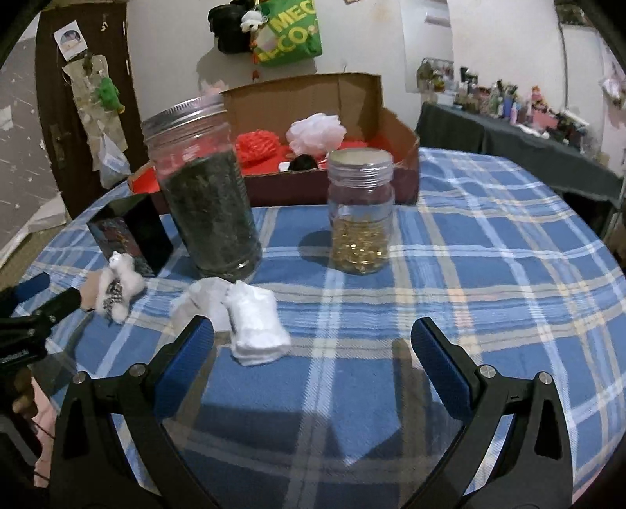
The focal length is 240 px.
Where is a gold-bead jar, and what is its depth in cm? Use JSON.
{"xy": [362, 197], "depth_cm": 13.6}
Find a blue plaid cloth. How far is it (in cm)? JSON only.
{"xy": [342, 423], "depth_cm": 9.0}
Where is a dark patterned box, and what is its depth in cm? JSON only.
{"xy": [129, 225], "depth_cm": 15.4}
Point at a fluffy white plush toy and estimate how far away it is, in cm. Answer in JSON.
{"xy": [120, 283], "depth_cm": 14.8}
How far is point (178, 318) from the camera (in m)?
0.132
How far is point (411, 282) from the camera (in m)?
0.154
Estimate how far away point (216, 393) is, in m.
0.105
